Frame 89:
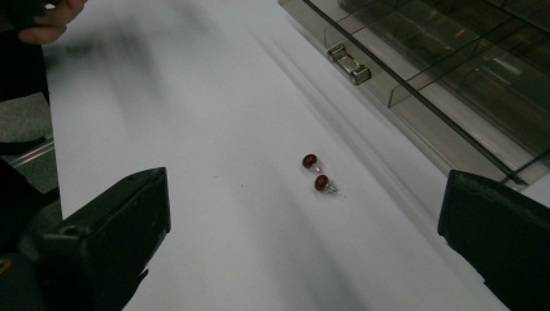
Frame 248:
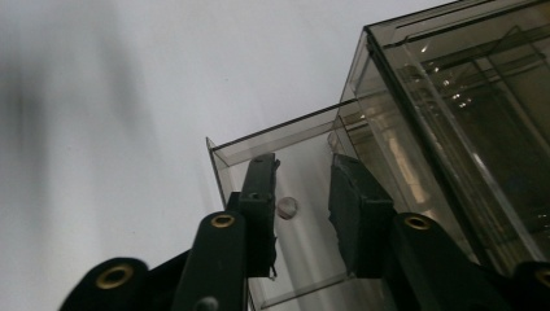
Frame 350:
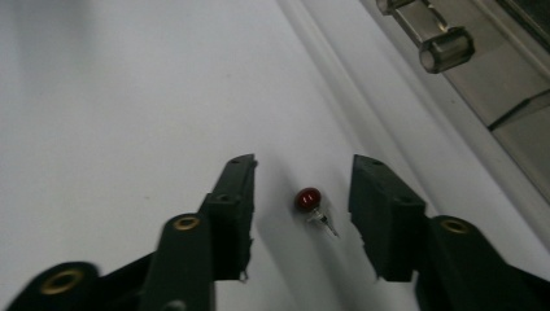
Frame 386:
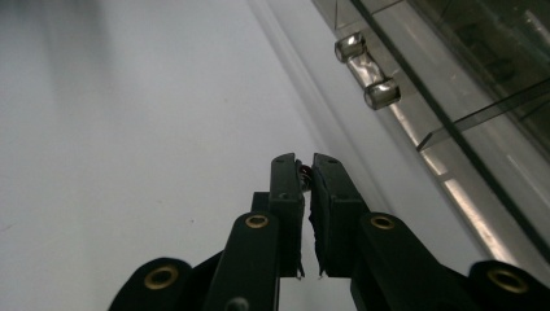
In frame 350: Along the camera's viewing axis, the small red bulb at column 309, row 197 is 107 millimetres out.
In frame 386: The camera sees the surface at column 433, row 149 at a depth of 146 millimetres.
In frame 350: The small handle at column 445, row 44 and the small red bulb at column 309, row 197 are 65 millimetres apart.
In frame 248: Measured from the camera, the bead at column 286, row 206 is 184 millimetres away.
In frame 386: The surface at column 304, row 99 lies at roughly 167 millimetres from the camera.
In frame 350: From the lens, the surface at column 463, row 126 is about 120 millimetres away.
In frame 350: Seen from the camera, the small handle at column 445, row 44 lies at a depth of 79 millimetres.
